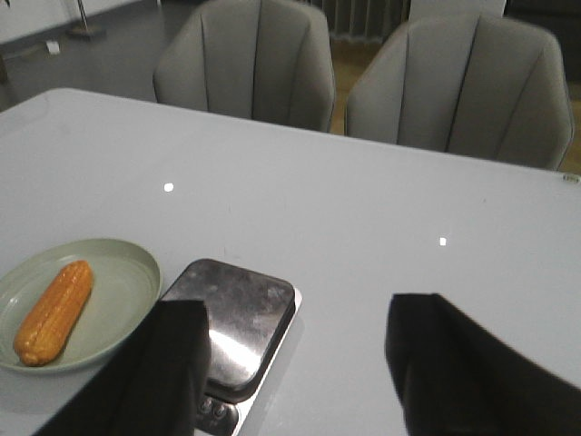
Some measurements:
the corn @ (54,312) grip opening:
4.5 cm.
camera range to the scale @ (226,331):
45.6 cm.
real length of the corn @ (54,312):
12.6 cm.
